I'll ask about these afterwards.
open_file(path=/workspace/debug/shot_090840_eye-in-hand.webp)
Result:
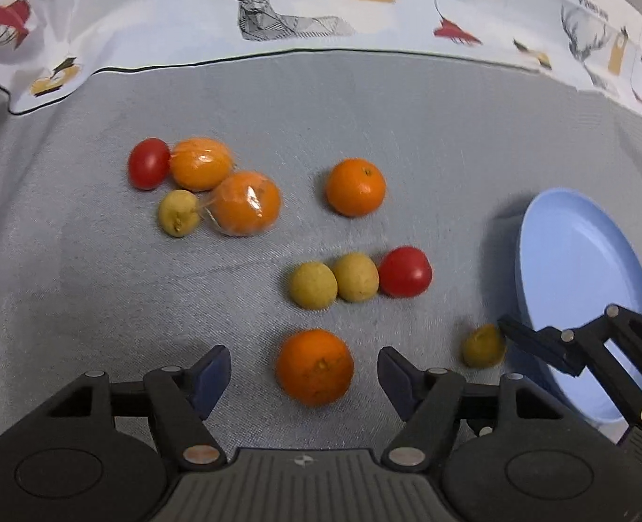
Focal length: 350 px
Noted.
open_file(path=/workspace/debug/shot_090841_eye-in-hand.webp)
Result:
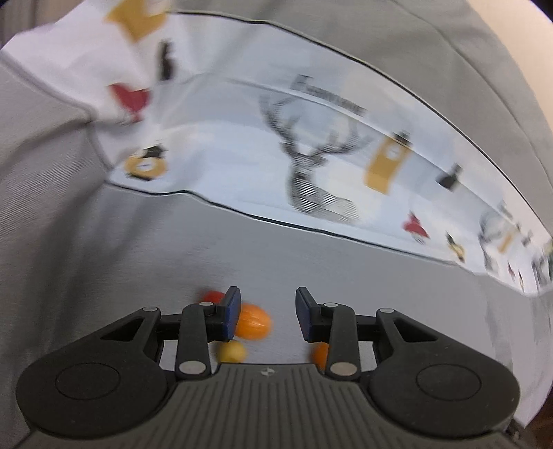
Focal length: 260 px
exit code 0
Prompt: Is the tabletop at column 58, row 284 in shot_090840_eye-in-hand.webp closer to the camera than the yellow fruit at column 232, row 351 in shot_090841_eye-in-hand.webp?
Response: Yes.

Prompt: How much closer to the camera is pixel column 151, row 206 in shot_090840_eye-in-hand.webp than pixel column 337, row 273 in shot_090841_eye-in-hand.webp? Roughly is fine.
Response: 124mm.

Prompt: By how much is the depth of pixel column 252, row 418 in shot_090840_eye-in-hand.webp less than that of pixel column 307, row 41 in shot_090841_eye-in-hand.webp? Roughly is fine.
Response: 106mm.

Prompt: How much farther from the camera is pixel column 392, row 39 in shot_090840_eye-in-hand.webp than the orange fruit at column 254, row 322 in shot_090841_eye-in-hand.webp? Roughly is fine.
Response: 106mm.

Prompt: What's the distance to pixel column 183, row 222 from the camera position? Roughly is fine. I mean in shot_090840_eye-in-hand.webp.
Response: ~191mm.

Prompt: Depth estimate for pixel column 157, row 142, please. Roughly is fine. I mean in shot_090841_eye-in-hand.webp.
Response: ~338mm.

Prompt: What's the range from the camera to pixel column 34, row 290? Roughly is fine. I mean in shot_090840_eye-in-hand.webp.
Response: ~169mm.

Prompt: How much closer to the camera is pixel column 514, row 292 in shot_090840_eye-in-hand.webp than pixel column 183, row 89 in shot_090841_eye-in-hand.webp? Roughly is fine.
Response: 83mm.

